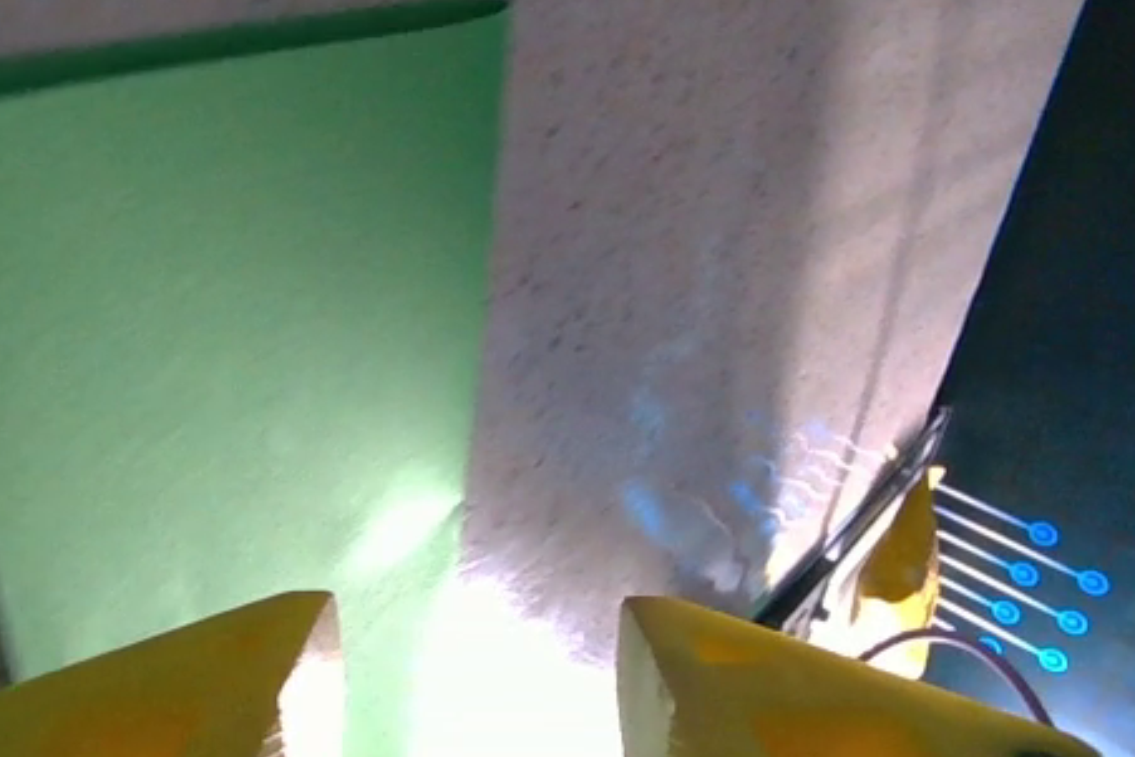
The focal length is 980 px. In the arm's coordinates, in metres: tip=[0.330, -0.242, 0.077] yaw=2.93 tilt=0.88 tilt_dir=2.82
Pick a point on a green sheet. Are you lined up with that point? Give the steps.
Green sheet: pixel (192, 252)
Where the gripper would land, going straight down: (89, 370)
Offset right in the image ≈ 0.018 m
Offset up in the image ≈ 0.010 m
Image right, in the arm's axes = (cos(yaw), sin(yaw)) = (cos(2.93), sin(2.93)) = (-0.978, 0.210)
Image up, in the arm's axes = (-sin(yaw), cos(yaw)) = (-0.210, -0.978)
Move = offset right × image right + offset up × image up = 0.018 × (-0.978, 0.210) + 0.010 × (-0.210, -0.978) = (-0.020, -0.006) m
New position = tip + move = (0.330, -0.242) + (-0.020, -0.006) = (0.310, -0.248) m
Length of the move = √((-0.020)² + (-0.006)²) = 0.021 m
Lined up (within 0.02 m)? 0.021 ≥ 0.02, so no
